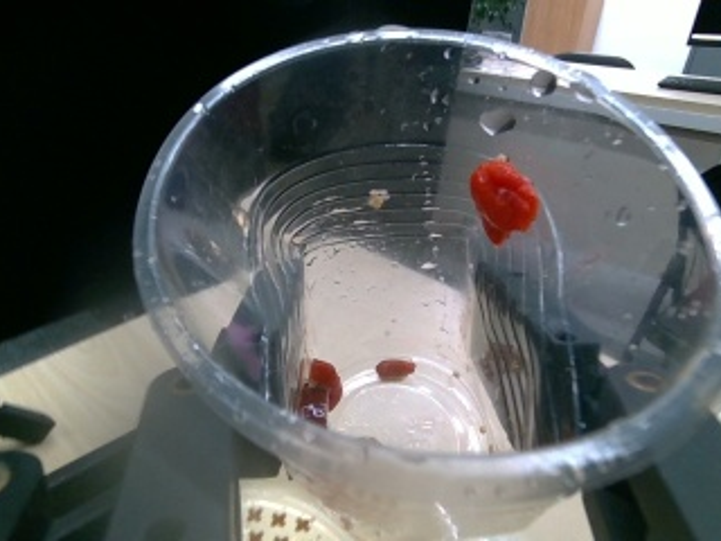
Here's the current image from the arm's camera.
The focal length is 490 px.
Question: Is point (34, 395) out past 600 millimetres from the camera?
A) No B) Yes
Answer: A)

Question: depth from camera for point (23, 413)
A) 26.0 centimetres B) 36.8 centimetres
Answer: B)

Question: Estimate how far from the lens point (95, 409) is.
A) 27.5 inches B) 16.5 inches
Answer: B)

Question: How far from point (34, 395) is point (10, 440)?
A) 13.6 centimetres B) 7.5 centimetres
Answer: B)

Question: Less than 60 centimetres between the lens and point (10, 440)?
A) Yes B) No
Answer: A)

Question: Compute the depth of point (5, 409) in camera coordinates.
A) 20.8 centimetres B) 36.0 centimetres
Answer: B)

